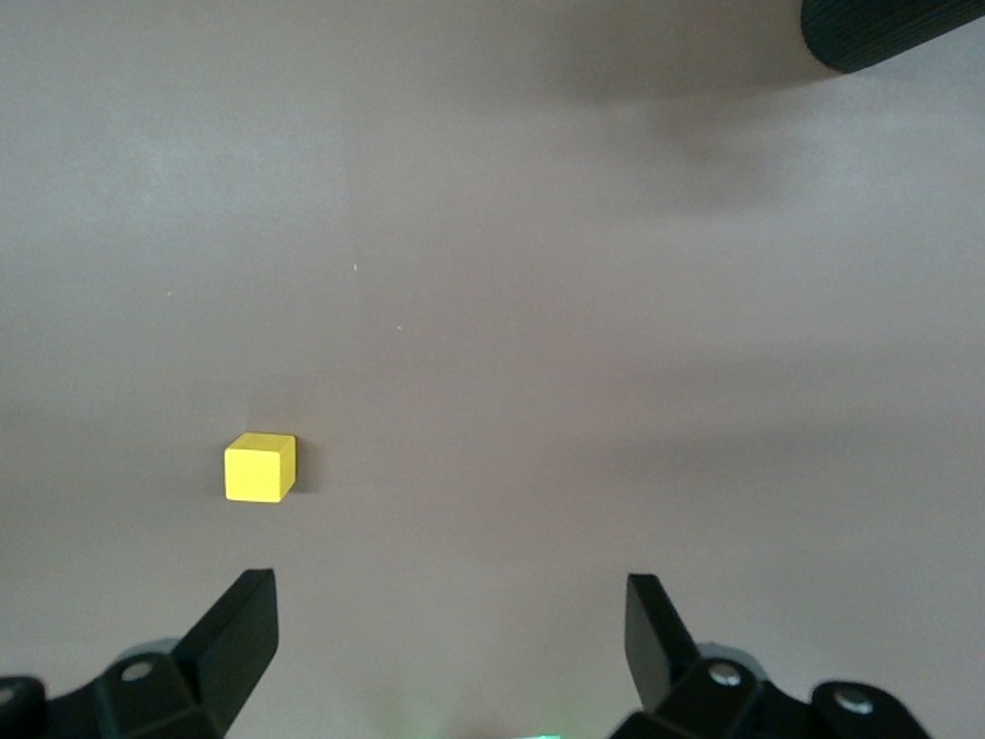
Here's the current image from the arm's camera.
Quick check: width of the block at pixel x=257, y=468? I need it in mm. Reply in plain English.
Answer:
The true width of the block at pixel x=257, y=468 is 64 millimeters.
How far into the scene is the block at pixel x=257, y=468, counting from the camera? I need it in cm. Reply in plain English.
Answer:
From where the picture was taken, the block at pixel x=257, y=468 is about 52.8 centimeters away.
